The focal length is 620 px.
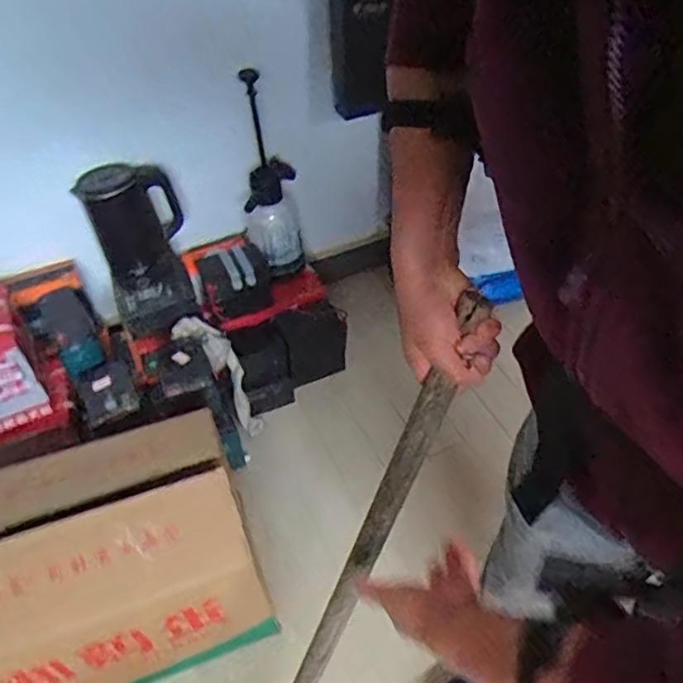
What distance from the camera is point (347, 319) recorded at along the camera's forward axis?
5.067 ft

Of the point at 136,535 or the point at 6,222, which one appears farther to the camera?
the point at 6,222

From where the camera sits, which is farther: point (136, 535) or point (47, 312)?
point (47, 312)

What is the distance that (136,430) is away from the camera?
3.556 ft

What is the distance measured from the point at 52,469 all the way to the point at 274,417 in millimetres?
585

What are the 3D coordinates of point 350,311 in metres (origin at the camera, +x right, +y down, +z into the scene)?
(0.022, -0.075, 1.545)

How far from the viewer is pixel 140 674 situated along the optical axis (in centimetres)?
106.6

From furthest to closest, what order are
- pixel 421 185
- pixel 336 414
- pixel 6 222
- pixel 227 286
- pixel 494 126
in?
pixel 336 414 > pixel 227 286 > pixel 6 222 > pixel 421 185 > pixel 494 126

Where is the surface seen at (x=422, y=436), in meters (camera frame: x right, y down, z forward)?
(0.074, 0.087, 0.566)

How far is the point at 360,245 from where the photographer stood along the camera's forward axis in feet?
5.536

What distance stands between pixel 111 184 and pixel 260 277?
0.365 meters

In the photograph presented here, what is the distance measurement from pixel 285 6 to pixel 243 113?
384 millimetres

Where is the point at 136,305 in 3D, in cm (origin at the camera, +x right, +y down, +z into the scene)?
(-45.4, -7.9, 136.7)

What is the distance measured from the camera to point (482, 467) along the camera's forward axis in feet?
4.022

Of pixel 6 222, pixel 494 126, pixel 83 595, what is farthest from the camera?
pixel 6 222

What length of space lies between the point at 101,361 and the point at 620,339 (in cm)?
121.9

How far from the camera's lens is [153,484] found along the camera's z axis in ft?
3.135

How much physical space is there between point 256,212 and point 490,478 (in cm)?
73.6

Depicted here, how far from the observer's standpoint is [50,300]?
4.519 feet

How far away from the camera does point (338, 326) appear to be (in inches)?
60.38

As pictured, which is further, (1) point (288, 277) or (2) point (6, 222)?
(1) point (288, 277)

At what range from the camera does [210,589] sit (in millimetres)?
922

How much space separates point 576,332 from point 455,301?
22.7cm
